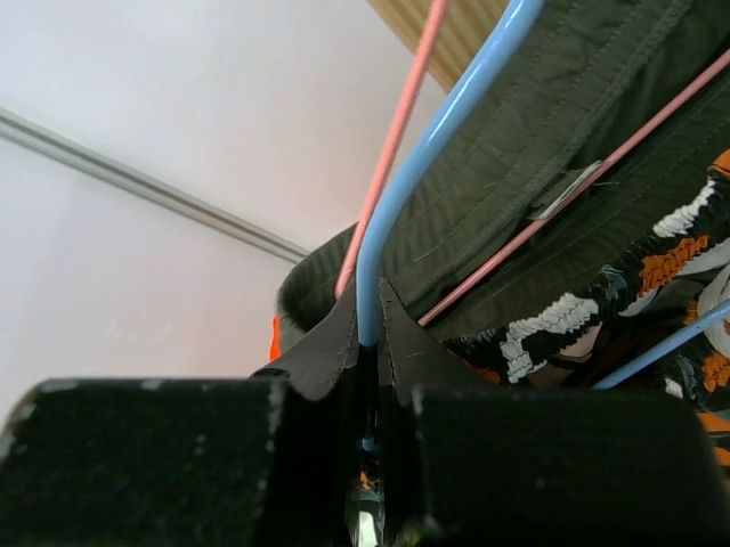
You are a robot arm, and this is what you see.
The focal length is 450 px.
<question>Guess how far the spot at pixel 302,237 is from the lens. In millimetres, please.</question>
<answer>The spot at pixel 302,237 appears at a camera distance of 797 mm.</answer>
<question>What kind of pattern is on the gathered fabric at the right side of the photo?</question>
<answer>Black, white and orange patches</answer>
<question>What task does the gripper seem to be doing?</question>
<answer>It seems to be handling a clothes hanger among some clothing.</answer>
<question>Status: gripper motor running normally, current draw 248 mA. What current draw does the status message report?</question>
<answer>248 mA</answer>
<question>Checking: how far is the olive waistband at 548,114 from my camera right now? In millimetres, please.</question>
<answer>The depth of the olive waistband at 548,114 is 177 mm.</answer>
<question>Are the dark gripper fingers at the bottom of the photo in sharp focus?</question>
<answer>No, they're blurry</answer>
